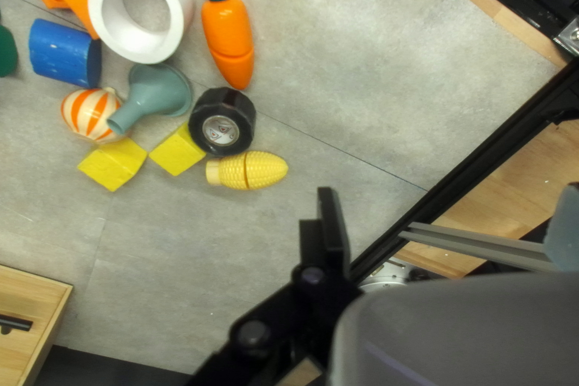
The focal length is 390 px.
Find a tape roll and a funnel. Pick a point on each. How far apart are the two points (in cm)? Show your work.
Tape roll: pixel (223, 114), depth ≈ 32.4 cm
Funnel: pixel (158, 84), depth ≈ 32.3 cm
Offset across the image ≈ 5.9 cm
Depth offset = 32.4 − 32.3 = 0.1 cm
Straight-line distance = √(offset across the image² + depth offset²) = √(5.9² + 0.1²) = 5.9 cm
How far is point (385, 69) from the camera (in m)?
0.327
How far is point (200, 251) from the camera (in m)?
0.511
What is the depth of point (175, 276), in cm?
55.4
